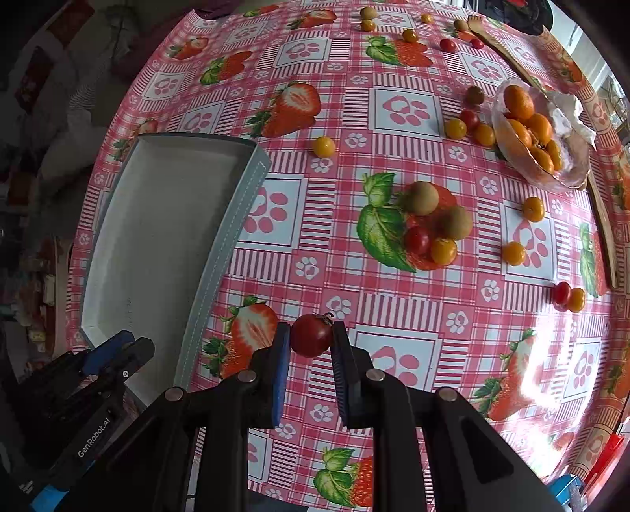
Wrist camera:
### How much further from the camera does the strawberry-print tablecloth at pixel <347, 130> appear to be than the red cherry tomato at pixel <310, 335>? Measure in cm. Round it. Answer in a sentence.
The front-to-back separation from the red cherry tomato at pixel <310, 335> back to the strawberry-print tablecloth at pixel <347, 130> is 9cm.

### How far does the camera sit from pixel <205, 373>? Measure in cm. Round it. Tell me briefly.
The depth of pixel <205, 373> is 21cm.

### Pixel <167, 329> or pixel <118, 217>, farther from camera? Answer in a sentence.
Between pixel <167, 329> and pixel <118, 217>, the greater distance from the camera belongs to pixel <118, 217>.

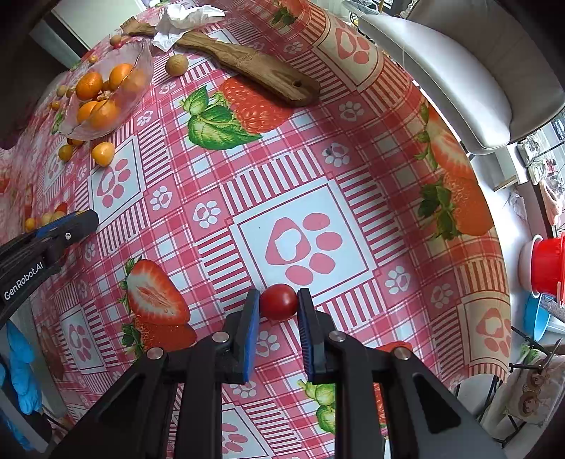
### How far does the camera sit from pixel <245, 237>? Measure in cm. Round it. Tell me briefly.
The depth of pixel <245, 237> is 14cm.

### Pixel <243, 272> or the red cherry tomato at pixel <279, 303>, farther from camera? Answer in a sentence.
Between pixel <243, 272> and the red cherry tomato at pixel <279, 303>, the greater distance from the camera belongs to pixel <243, 272>.

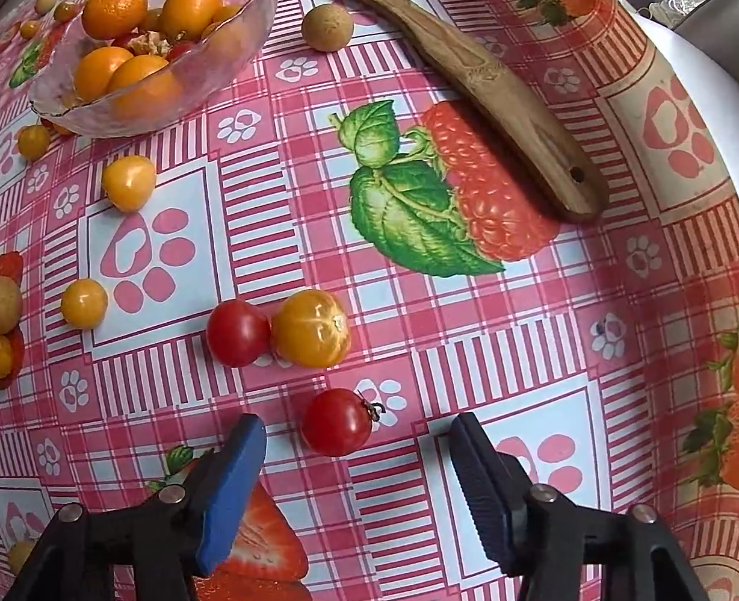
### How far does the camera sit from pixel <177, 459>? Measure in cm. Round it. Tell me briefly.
The depth of pixel <177, 459> is 12cm.

